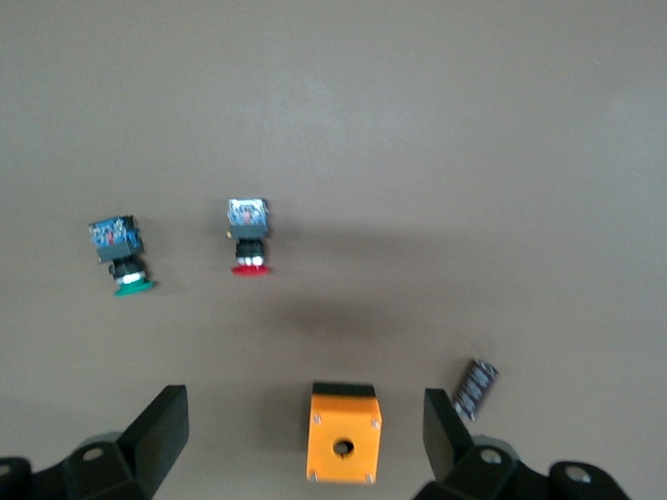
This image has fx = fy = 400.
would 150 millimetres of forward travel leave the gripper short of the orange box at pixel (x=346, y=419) Yes.
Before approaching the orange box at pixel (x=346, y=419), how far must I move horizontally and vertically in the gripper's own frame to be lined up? The in-plane displacement from the gripper axis to the orange box at pixel (x=346, y=419) amounts to 0.023 metres to the right and 0.138 metres down.
